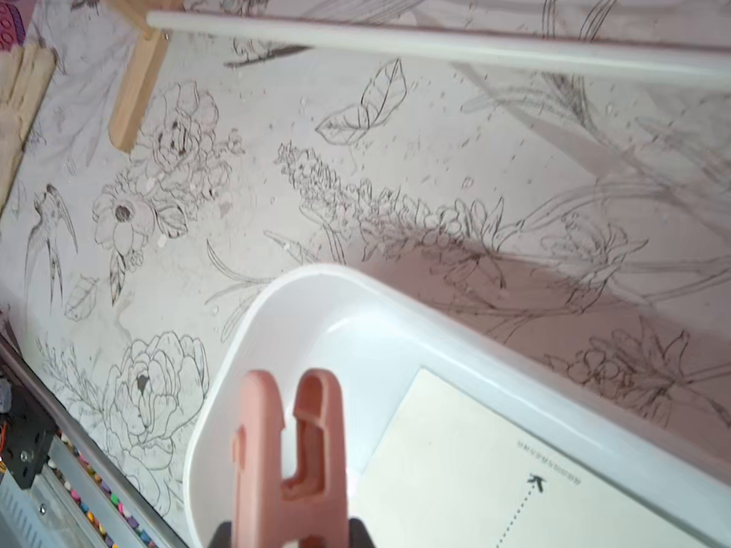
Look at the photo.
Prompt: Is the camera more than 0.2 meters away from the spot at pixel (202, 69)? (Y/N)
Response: Y

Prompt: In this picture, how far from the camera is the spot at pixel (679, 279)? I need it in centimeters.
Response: roughly 22 centimeters

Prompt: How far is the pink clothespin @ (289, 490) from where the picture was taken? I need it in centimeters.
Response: roughly 8 centimeters

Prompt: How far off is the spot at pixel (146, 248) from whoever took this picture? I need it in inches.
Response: roughly 14 inches

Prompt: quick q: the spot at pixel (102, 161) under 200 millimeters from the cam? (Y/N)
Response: N

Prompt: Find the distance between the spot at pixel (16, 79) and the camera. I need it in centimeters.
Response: roughly 49 centimeters

